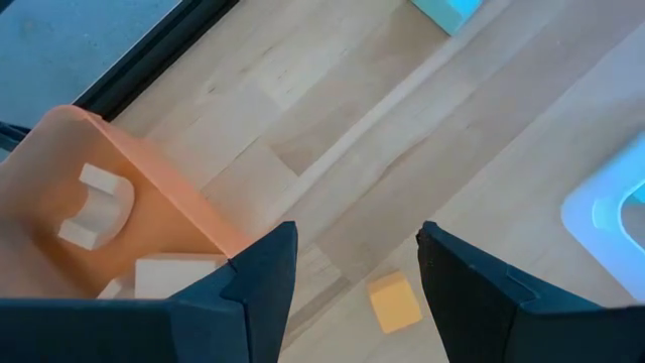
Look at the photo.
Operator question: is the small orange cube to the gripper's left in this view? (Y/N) N
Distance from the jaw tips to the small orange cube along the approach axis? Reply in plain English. 9.3 cm along the approach axis.
